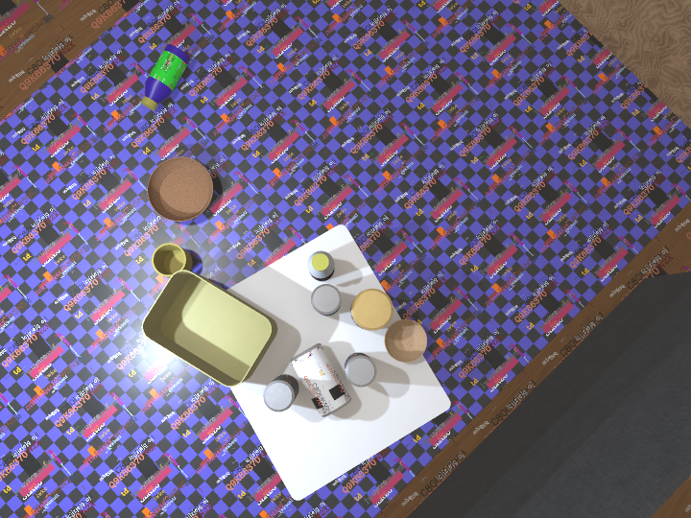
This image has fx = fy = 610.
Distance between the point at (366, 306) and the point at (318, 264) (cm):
11
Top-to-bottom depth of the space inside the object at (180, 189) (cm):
3
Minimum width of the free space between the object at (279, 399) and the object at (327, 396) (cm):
1
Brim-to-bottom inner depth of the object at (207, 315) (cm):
11
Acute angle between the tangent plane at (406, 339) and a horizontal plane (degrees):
0
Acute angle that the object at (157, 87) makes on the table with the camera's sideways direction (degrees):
63
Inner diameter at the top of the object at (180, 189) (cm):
12
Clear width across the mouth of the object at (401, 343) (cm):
8
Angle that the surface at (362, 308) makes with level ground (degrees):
0
